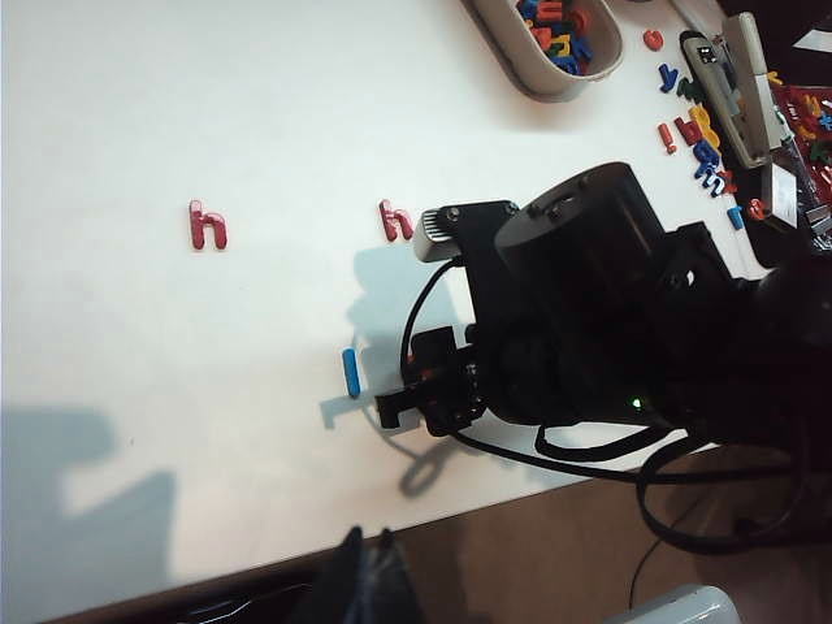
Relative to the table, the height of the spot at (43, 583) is 0.0 cm.
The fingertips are 28.4 cm off the table.
